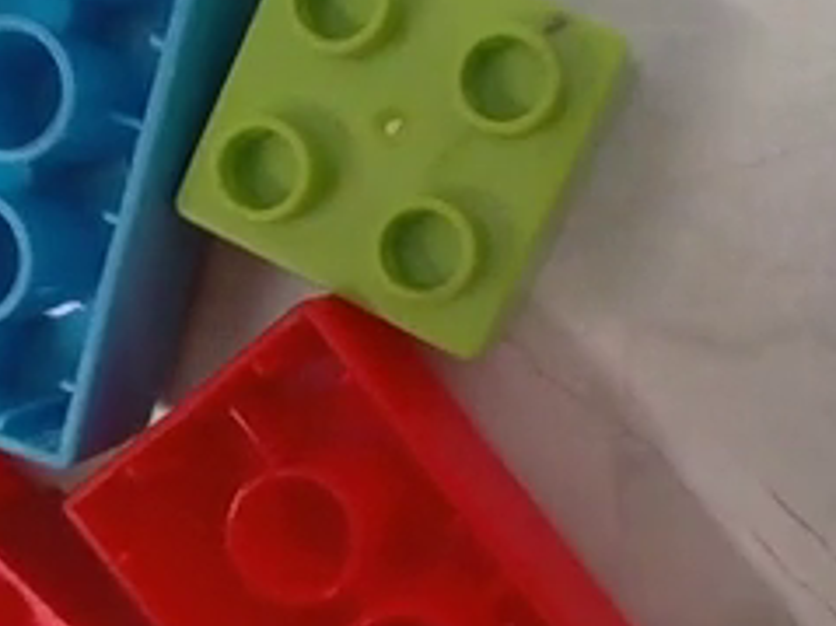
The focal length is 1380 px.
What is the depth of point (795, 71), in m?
0.133
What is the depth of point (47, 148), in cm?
12.4
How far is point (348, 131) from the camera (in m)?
0.122
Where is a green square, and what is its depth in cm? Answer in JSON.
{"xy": [414, 103], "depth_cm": 12.1}
